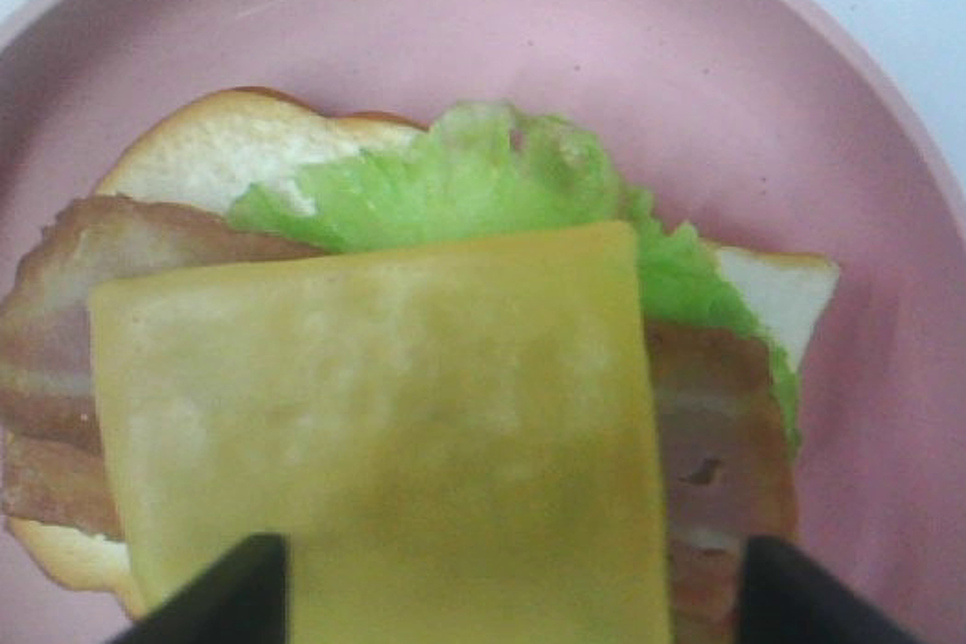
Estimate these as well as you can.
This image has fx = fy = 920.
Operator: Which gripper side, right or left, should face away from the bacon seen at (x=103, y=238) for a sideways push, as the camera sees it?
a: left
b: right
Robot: b
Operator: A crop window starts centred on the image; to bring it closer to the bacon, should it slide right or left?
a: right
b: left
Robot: b
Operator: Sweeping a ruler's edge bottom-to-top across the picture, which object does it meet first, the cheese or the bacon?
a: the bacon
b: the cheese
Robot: b
